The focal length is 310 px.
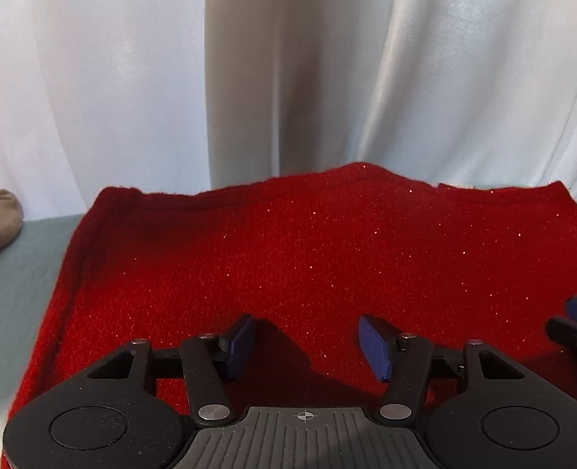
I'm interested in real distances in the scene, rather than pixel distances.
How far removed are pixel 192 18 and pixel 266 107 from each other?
0.112m

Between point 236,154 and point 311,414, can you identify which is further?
point 236,154

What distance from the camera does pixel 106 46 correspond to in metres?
0.211

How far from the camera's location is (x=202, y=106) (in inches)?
10.46

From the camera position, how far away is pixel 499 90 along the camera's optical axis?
0.266 meters

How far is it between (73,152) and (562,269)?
1.658 feet

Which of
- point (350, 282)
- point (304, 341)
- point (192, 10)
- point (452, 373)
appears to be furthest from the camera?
point (192, 10)

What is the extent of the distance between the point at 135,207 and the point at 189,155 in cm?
9.9

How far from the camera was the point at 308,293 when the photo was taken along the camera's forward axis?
0.553 ft

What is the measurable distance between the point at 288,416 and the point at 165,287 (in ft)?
0.443

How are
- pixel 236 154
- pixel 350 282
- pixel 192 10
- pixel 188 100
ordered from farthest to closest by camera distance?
1. pixel 236 154
2. pixel 188 100
3. pixel 192 10
4. pixel 350 282

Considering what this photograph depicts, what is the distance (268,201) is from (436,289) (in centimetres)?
12.9

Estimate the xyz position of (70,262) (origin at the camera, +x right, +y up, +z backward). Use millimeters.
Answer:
(-155, -18, -178)

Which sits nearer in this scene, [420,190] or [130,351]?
[130,351]

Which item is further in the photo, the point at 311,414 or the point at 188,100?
the point at 188,100

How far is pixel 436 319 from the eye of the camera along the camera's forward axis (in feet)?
0.513

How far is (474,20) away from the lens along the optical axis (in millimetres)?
208

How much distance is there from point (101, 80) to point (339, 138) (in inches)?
9.98

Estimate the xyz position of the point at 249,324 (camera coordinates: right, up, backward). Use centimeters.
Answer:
(-1.7, -3.9, -12.8)

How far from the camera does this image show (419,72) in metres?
0.251

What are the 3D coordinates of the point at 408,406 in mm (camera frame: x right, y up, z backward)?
(27, -40, -59)

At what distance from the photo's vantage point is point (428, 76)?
0.255 metres

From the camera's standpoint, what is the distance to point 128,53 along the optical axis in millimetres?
220
